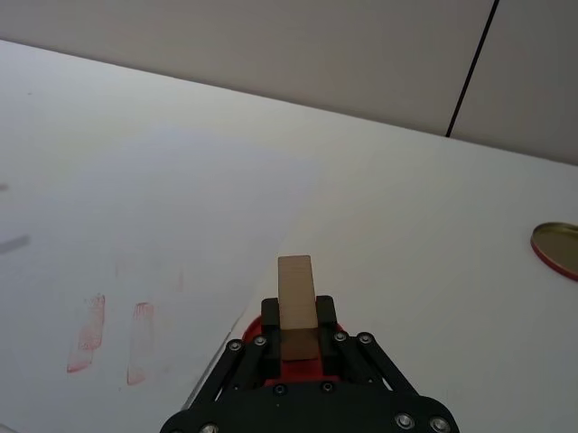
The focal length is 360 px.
spatial distance the spot at pixel (67, 158) to the spot at pixel (146, 217) (centimetres): 12.7
farthest of the spot at pixel (190, 218) and the spot at pixel (191, 86): spot at pixel (191, 86)
the spot at pixel (321, 224) range from camera (centimetres): 30.6
depth reading for the spot at pixel (67, 158) (centimetres): 34.7
